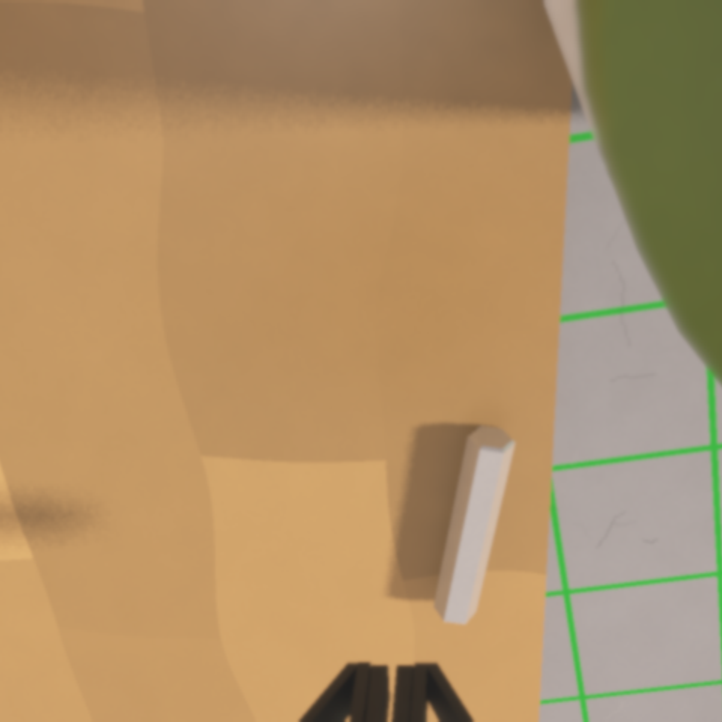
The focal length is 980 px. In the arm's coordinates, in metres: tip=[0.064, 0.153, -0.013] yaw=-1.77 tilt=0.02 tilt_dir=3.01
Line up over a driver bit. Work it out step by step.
Driver bit: at (473, 522)
Where the gripper would land: (408, 507)
Gap right in the picture ≈ 0.011 m
Gap up in the picture ≈ 0.002 m
Picture right, in the arm's axes = (cos(yaw), sin(yaw)) = (cos(-1.77), sin(-1.77)) = (-0.198, -0.980)
Picture up, in the arm's axes = (-sin(yaw), cos(yaw)) = (0.980, -0.198)
Move = gap right * picture right + gap up * picture up = 0.011 * (-0.198, -0.980) + 0.002 * (0.980, -0.198) = (0.000, -0.011) m
Goal = tip + move = (0.064, 0.153) + (0.000, -0.011) = (0.064, 0.142) m
Distance to move = sqrt(0.000^2 + (-0.011)^2) = 0.011 m
Lined up before moving (within 0.02 m)? 0.011 < 0.02, so yes
